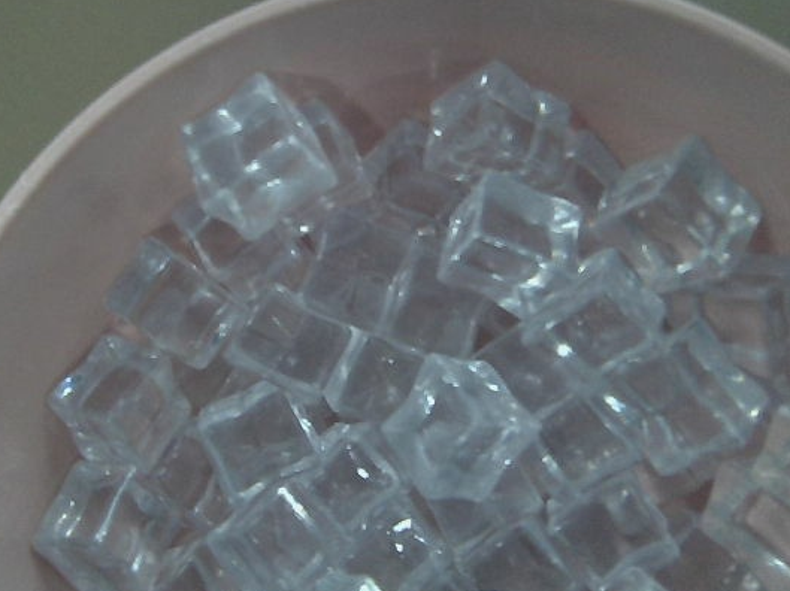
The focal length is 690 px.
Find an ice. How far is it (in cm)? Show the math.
Position in the image: (260, 164)
Edge pixels: (198, 194), (307, 122)
Size in pixels = √((307 - 198)² + (194 - 122)²) = 131 px
True size ≈ 2.8 cm
Depth = focal length · true size / size in pixels = 690 · 2.8 / 131 = 14.7 cm
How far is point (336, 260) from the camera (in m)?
0.163
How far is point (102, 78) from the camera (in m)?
0.225
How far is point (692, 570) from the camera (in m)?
0.152
